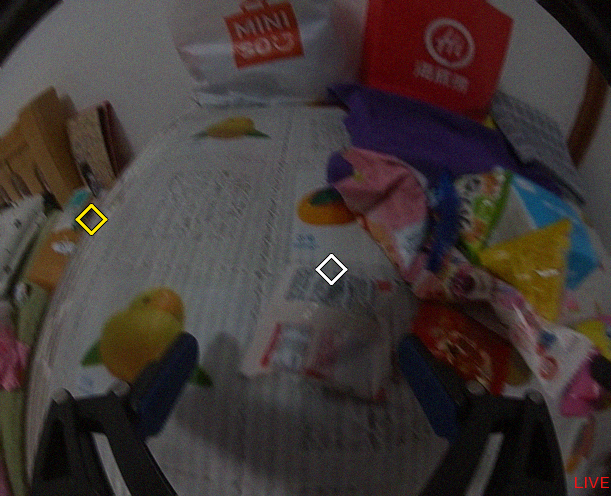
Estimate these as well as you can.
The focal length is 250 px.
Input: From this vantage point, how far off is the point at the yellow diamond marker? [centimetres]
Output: approximately 17.2cm
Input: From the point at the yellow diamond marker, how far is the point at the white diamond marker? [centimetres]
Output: approximately 22.5cm
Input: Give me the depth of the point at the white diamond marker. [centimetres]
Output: approximately 15.4cm
